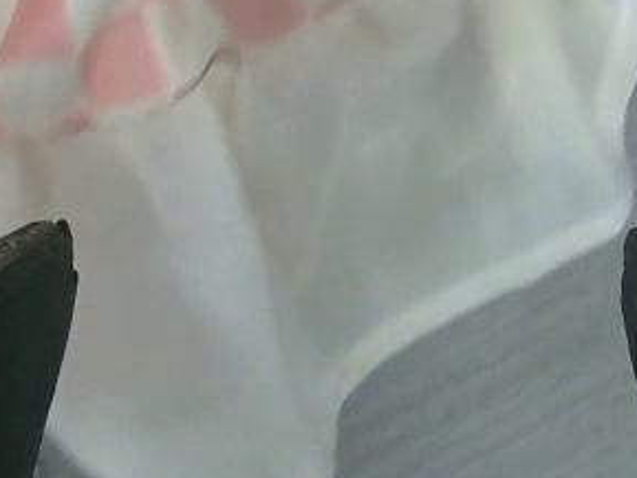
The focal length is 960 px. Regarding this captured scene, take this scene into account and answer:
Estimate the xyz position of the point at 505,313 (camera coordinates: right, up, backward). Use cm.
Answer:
(6.1, -2.3, -30.9)

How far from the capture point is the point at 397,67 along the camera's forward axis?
0.186 metres

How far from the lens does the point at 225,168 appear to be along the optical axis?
0.176m

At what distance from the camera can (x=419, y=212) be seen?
0.676 feet

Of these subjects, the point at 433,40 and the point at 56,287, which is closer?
the point at 56,287

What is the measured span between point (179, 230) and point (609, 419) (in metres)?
0.195

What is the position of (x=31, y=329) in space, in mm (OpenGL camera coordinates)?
(-39, -12, -134)

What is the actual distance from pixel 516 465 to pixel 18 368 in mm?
224

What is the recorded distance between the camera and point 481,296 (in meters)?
0.213

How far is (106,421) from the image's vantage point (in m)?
0.173

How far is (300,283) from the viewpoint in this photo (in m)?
0.208

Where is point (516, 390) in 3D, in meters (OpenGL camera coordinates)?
(0.065, -0.049, -0.314)

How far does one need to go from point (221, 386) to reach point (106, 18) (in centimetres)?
6.8

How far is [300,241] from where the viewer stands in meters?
0.204

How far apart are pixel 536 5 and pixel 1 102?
3.93 inches

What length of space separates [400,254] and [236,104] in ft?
0.179

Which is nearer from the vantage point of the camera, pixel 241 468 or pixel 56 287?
pixel 56 287

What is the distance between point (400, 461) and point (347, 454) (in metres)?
0.017

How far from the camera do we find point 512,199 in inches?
7.85

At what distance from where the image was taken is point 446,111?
0.634 feet
